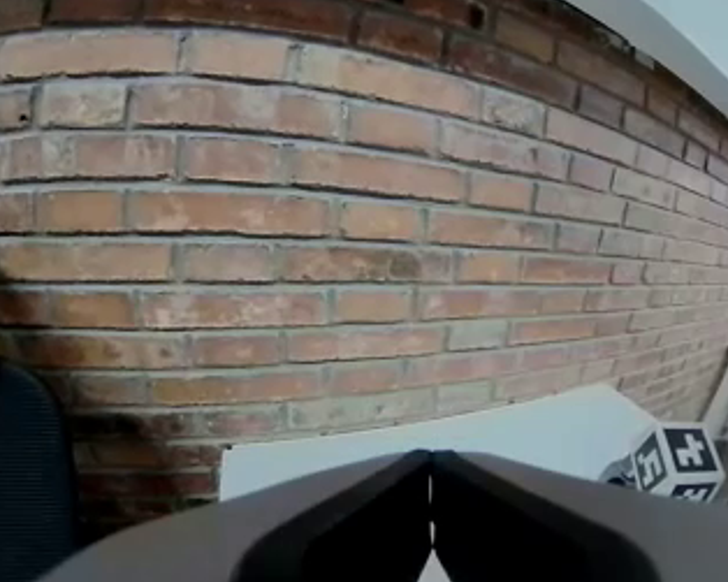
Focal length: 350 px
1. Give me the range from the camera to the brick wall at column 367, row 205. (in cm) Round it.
Approximately 44 cm
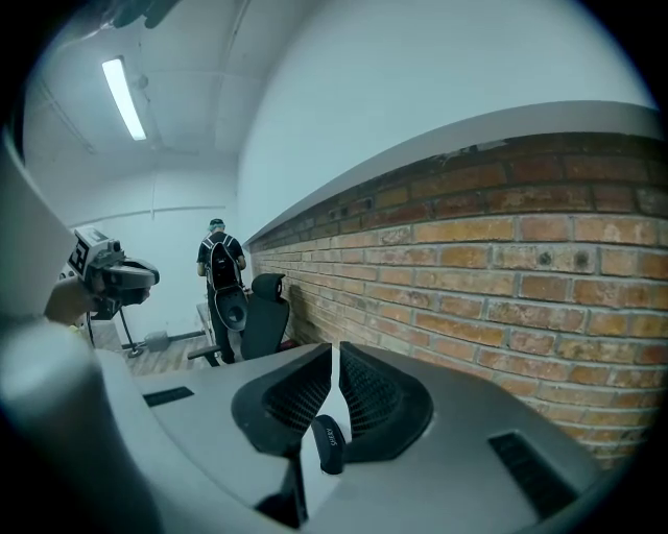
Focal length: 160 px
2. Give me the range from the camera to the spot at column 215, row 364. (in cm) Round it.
Approximately 86 cm
